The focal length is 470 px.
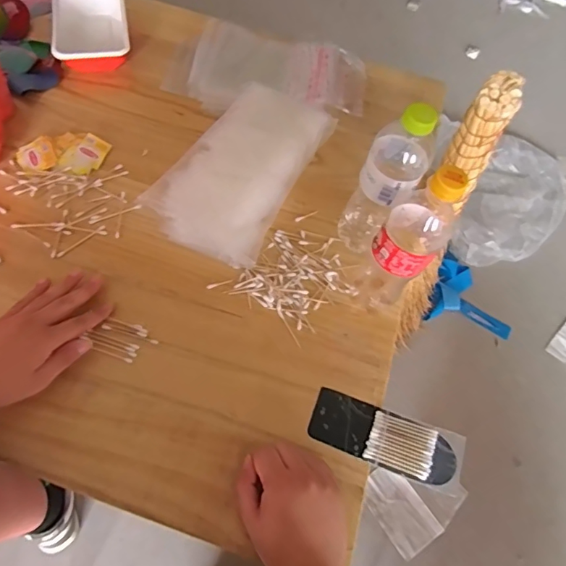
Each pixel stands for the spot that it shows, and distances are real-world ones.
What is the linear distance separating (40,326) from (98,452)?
0.483 feet

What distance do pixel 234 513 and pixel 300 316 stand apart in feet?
0.76

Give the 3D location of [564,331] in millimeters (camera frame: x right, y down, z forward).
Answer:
(658, 113, 1157)

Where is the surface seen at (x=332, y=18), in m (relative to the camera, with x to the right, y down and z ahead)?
(0.164, -0.898, 1.596)

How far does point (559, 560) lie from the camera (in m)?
0.93

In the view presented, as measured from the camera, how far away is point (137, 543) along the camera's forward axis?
0.88 meters

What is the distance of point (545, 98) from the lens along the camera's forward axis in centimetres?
149.8

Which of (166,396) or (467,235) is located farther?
(467,235)

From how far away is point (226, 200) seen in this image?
0.61 metres

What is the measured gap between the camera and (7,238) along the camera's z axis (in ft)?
1.93

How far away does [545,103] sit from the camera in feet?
4.89

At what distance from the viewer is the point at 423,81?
2.574ft

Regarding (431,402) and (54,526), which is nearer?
(54,526)

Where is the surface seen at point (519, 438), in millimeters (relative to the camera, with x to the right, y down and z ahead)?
(503, 332, 1054)

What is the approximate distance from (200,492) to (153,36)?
2.323 feet

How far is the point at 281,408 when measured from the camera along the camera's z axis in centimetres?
54.0

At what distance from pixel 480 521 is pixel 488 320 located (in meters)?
0.44

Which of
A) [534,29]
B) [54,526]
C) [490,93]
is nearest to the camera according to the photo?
[490,93]

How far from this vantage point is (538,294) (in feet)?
3.94

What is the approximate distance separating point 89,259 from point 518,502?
94.9 cm

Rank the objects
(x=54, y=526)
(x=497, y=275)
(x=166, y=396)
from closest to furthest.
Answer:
(x=166, y=396)
(x=54, y=526)
(x=497, y=275)

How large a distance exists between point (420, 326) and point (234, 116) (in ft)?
2.37

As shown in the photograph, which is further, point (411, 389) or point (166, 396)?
point (411, 389)
